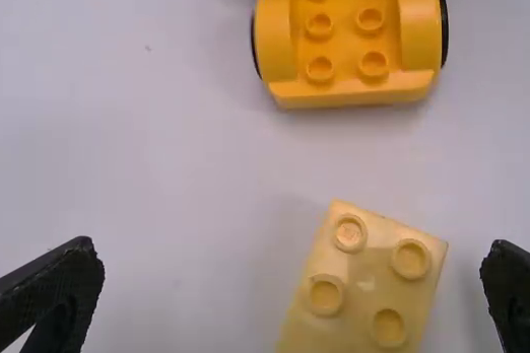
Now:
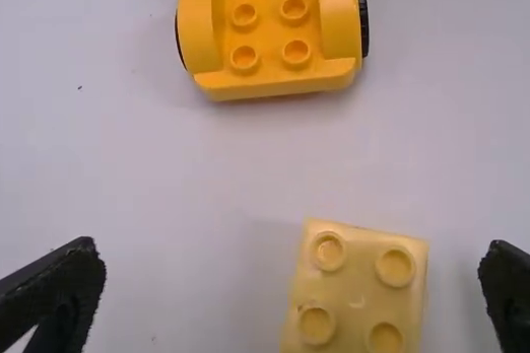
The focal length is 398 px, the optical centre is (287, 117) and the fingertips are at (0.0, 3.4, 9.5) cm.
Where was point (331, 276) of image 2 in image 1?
[346, 255]
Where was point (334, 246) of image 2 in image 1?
[354, 229]
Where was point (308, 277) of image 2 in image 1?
[324, 252]
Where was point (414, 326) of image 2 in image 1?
[420, 318]
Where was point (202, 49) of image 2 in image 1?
[278, 58]
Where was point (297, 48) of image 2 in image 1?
[374, 59]
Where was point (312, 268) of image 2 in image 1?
[329, 245]
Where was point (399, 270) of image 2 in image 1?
[414, 263]
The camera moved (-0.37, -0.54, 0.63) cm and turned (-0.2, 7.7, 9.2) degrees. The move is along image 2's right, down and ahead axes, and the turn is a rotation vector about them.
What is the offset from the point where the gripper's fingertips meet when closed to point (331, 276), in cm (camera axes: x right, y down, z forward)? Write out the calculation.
In image 1: (346, 255)
Lens distortion: small
Corrected for the turn = (346, 255) rotated by (0.2, -7.7, -9.2) degrees = (313, 245)
Parallax in y = 245 - 276 = -31 px
Pixels from centre = 245 - 117 = 128 px
Depth = (focal length * move down - pixels from centre * move ahead) / parallax = (398 * (-0.54) - 128 * 0.63) / (-31) = (-214.92 - 80.64) / (-31) = -295.56 / (-31) = 9.5 cm
Right of the camera = (x - centre x) * depth / focal length = (331 - 287) * 9.5 / 398 = 1.1 cm
Down from the camera = (y - centre y) * depth / focal length = (276 - 117) * 9.5 / 398 = 3.8 cm
Offset = (right, down, depth) - fingertips = (1.1, 3.8, 9.5) - (0.0, 3.4, 9.5) = (1.1, 0.4, 0.0) cm
Would the fingertips close on that exact spot? yes
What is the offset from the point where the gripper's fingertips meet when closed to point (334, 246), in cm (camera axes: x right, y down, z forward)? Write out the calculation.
In image 1: (354, 229)
Lens distortion: small
Corrected for the turn = (354, 229) rotated by (0.2, -7.7, -9.2) degrees = (317, 218)
Parallax in y = 218 - 246 = -28 px
Pixels from centre = 218 - 117 = 101 px
Depth = (focal length * move down - pixels from centre * move ahead) / parallax = (398 * (-0.54) - 101 * 0.63) / (-28) = (-214.92 - 63.63) / (-28) = -278.55 / (-28) = 9.9 cm
Right of the camera = (x - centre x) * depth / focal length = (334 - 287) * 9.9 / 398 = 1.2 cm
Down from the camera = (y - centre y) * depth / focal length = (246 - 117) * 9.9 / 398 = 3.2 cm
Offset = (right, down, depth) - fingertips = (1.2, 3.2, 9.9) - (0.0, 3.4, 9.5) = (1.2, -0.2, 0.4) cm
Would the fingertips close on that exact spot? maybe
